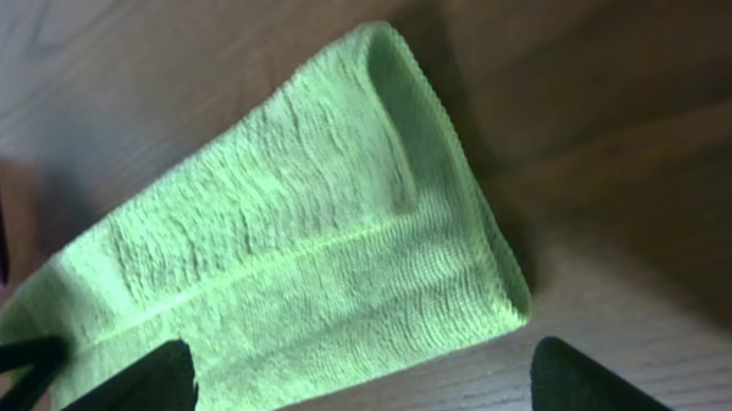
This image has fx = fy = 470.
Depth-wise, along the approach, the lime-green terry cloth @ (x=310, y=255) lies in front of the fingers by 8 cm.
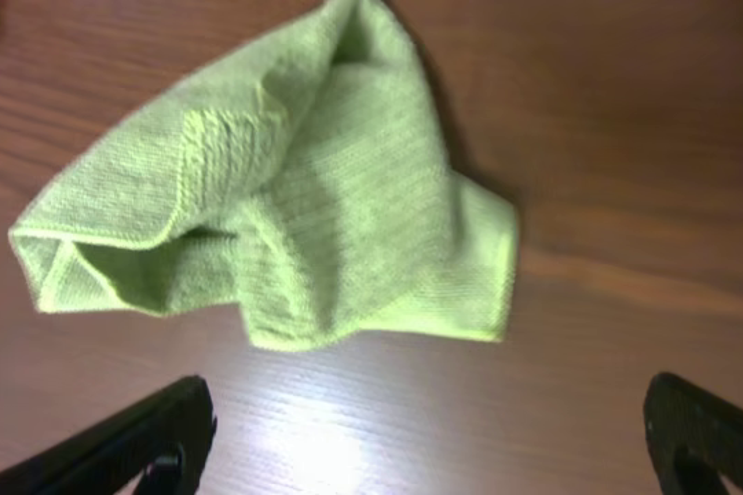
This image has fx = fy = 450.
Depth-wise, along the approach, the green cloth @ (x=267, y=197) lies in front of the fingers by 11 cm.
